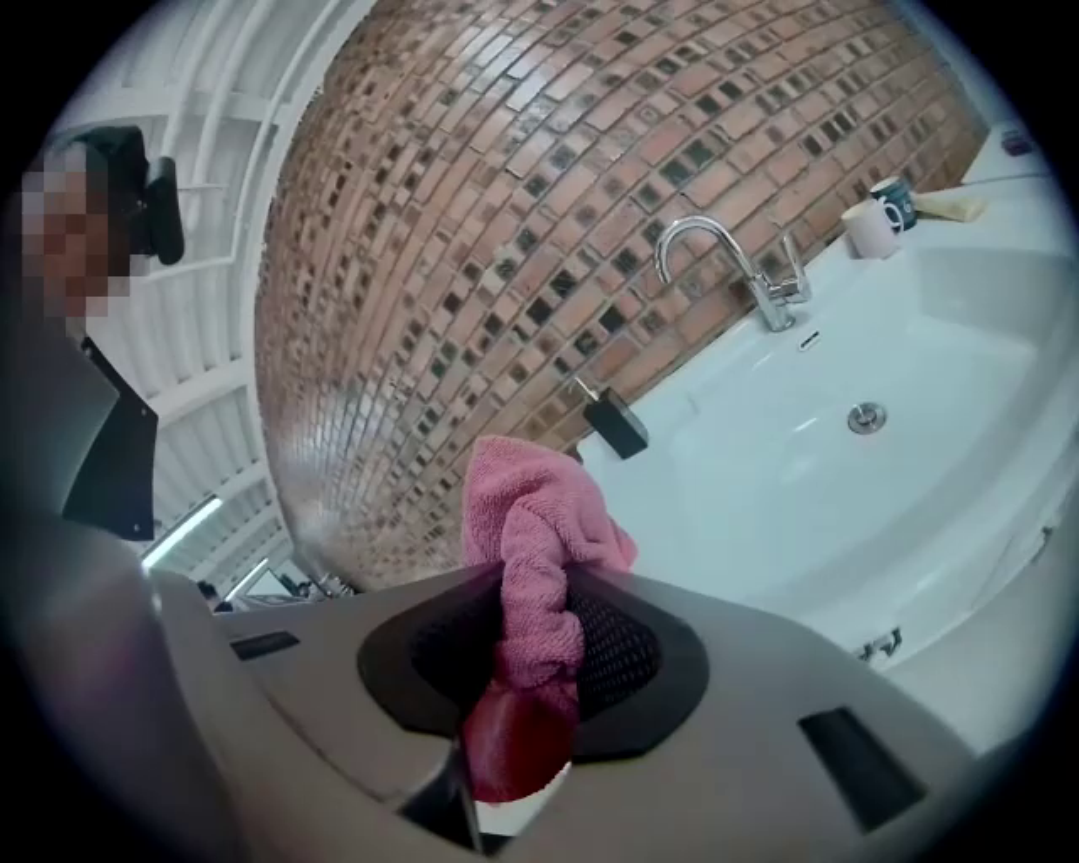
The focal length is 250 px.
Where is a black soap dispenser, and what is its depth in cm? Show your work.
Position in the image: (616, 422)
Opposite edges: (594, 429), (623, 402)
Size in pixels = √((623 - 594)² + (429 - 402)²) = 40 px
Real size ≈ 8.1 cm
Depth = focal length × real size / size in pixels = 250 × 8.1 / 40 = 50.6 cm
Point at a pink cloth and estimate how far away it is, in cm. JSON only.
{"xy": [536, 541], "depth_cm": 9.8}
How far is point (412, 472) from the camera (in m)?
0.979
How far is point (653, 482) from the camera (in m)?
0.438
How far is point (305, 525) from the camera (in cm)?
224.5
